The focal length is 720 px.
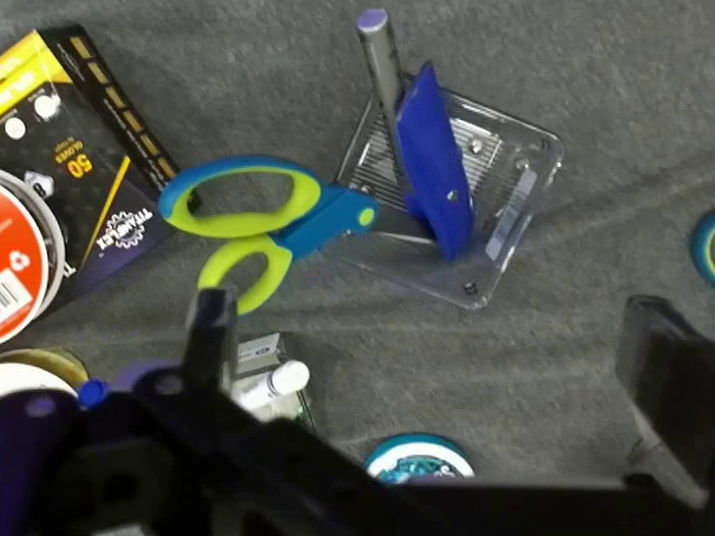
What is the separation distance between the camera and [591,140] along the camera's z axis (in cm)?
43.9

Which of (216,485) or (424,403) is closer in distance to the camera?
(216,485)

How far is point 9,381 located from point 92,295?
0.078 m

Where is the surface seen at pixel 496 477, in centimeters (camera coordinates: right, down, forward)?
(9.5, 14.5, 51.3)

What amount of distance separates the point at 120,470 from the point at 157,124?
34.7 cm

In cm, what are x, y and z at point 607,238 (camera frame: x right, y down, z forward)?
(15.4, -1.9, 45.9)

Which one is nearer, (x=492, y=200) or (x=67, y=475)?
(x=67, y=475)

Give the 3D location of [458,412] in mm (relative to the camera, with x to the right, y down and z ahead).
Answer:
(67, 97, 495)

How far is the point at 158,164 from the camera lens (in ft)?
1.335

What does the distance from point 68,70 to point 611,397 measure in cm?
39.3

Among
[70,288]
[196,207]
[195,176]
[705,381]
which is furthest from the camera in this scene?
[196,207]

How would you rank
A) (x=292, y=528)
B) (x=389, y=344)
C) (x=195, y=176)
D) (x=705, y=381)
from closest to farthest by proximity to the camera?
(x=292, y=528)
(x=705, y=381)
(x=195, y=176)
(x=389, y=344)

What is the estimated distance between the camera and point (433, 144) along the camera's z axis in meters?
0.359

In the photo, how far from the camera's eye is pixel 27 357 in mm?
464

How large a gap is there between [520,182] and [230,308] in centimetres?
32.5

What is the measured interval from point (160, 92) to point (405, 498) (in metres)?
0.379

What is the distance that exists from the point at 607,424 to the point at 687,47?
0.804 ft

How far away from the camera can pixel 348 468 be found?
91 mm

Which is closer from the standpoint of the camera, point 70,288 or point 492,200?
point 70,288

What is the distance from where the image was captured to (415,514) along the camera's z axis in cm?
8.1

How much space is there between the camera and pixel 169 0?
404mm

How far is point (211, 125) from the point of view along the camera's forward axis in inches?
16.81

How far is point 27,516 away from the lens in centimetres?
8.4
